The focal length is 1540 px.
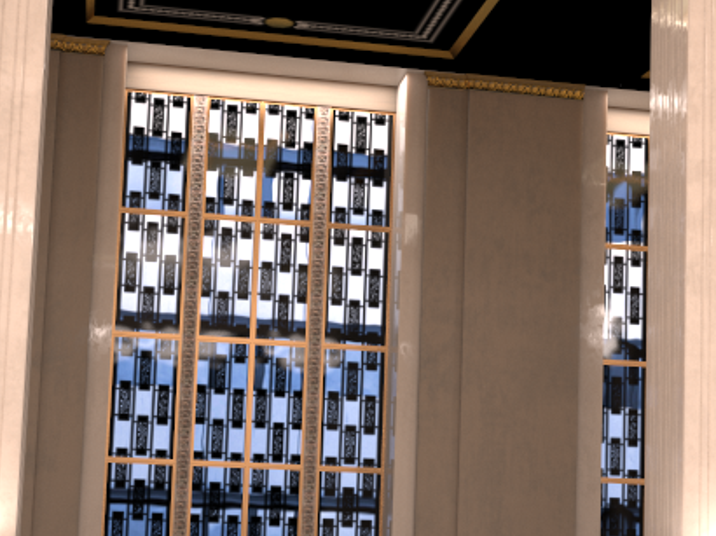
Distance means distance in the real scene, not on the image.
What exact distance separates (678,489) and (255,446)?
24.8ft

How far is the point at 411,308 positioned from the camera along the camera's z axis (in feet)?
54.0

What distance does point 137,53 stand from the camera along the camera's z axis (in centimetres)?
1667

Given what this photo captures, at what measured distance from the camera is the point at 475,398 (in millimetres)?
16330

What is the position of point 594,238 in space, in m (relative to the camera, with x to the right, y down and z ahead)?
(2.62, -0.32, 16.95)

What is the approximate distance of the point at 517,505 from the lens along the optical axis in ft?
53.1

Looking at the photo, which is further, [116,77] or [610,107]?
[610,107]

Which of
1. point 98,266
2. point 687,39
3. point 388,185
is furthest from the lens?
point 388,185

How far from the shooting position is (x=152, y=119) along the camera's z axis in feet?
55.5

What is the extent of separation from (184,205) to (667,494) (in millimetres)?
8294

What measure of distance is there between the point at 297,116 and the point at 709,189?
7922 mm

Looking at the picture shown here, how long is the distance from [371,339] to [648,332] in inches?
267

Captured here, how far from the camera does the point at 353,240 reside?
672 inches

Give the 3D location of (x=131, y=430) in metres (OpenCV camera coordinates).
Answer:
(-2.39, 1.72, 16.30)

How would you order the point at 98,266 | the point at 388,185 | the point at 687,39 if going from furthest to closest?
the point at 388,185
the point at 98,266
the point at 687,39

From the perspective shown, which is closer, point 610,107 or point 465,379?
point 465,379

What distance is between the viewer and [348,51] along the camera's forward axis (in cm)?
1655

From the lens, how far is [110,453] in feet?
53.2

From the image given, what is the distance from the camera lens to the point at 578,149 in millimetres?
17011

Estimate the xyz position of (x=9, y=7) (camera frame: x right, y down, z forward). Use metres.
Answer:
(-2.06, -1.53, 9.36)

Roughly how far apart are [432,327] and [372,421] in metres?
1.27

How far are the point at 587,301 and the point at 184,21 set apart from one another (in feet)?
17.1
